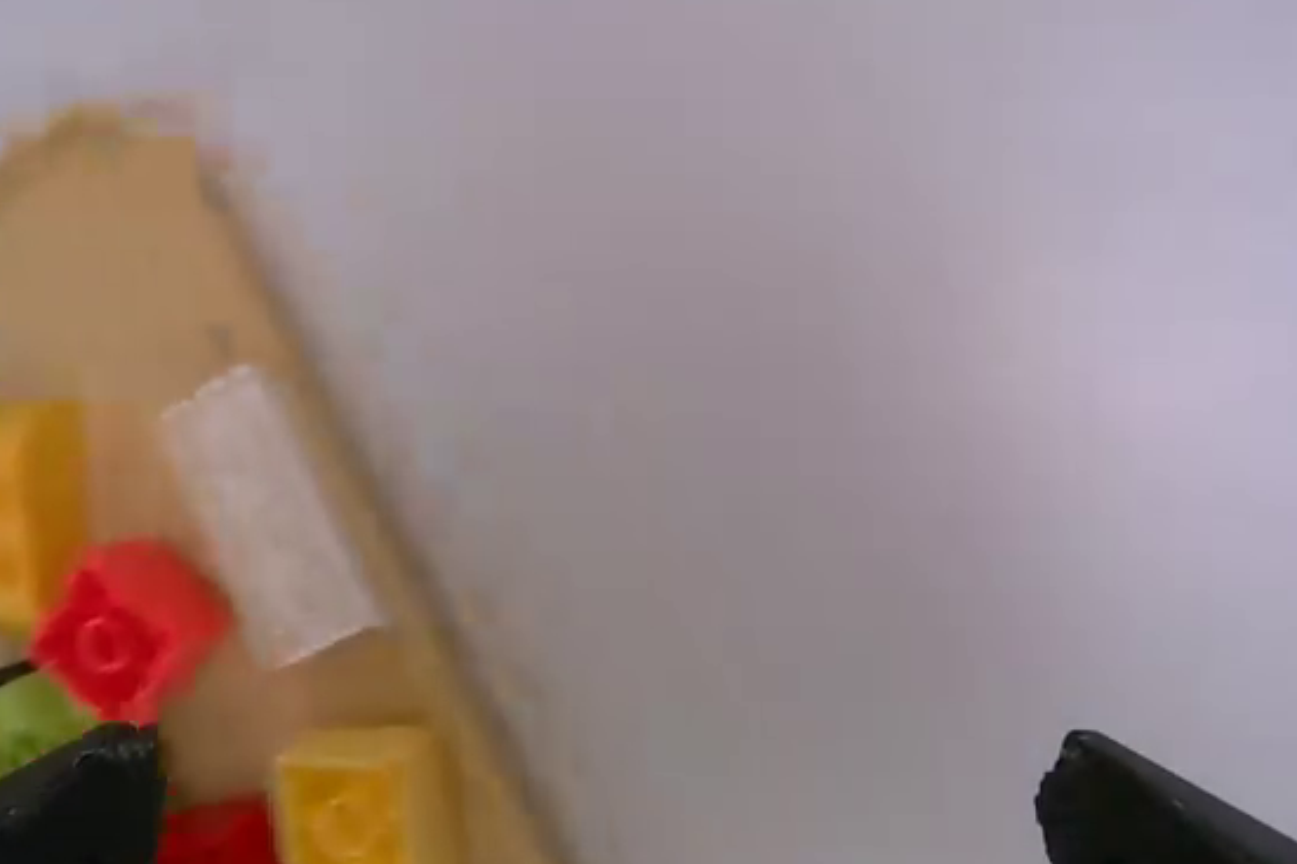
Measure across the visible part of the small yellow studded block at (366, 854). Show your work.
Real size ≈ 3.8 cm
Opposite edges: (279, 859), (455, 849)
Size in the image = √((455 − 279)² + (859 − 849)²) = 176 px
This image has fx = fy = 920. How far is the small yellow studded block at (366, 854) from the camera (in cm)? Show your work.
Depth = focal length × real size ÷ size in the image = 920 × 3.8 ÷ 176 = 19.9 cm
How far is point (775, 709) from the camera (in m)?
0.19
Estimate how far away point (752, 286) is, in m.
0.18
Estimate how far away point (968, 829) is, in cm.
18.2
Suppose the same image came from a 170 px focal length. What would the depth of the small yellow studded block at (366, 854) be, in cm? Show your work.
Depth = focal length × real size ÷ size in the image = 170 × 3.8 ÷ 176 = 3.7 cm
